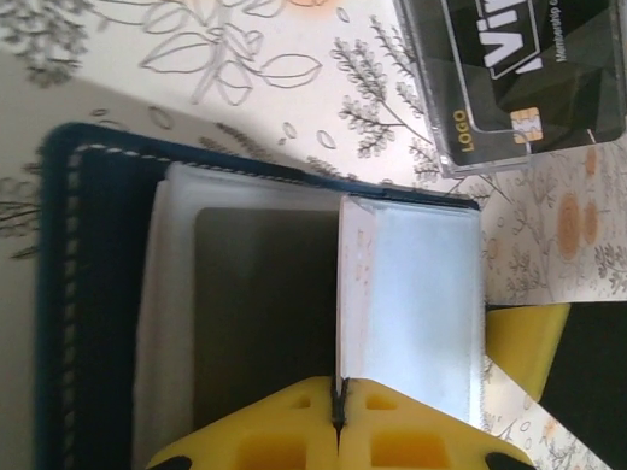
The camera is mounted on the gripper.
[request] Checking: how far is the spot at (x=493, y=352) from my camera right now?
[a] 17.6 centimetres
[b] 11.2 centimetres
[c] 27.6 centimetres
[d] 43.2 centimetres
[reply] [a]
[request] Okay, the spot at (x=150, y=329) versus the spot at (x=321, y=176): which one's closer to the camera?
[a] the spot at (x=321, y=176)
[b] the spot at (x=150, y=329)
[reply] [b]
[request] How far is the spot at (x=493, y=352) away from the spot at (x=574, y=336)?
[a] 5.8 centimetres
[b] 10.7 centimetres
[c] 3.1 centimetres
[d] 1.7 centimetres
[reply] [c]
